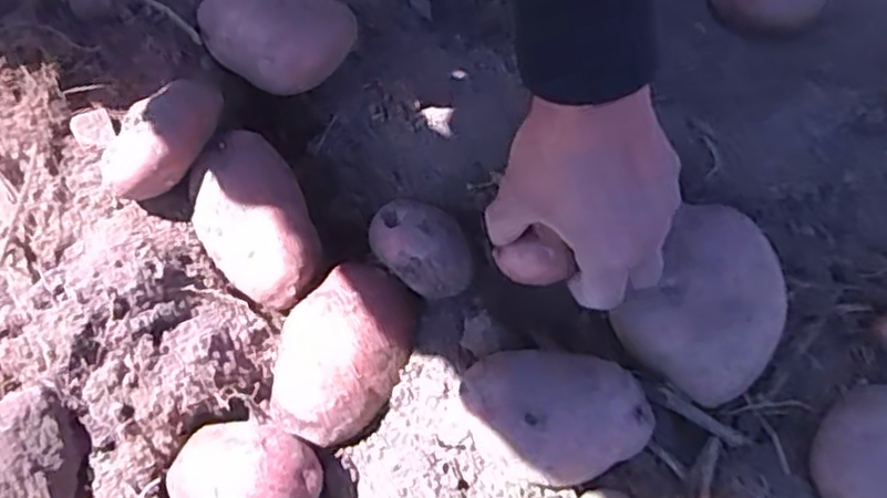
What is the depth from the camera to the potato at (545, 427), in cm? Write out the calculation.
Edges: (466, 419), (655, 419)
True size across the line of sight ≈ 8.6 cm
Size in the image = 655 − 466 = 189 px
Focal length ≈ 760 px
Depth = focal length × true size / size in the image = 760 × 8.6 / 189 = 34.6 cm
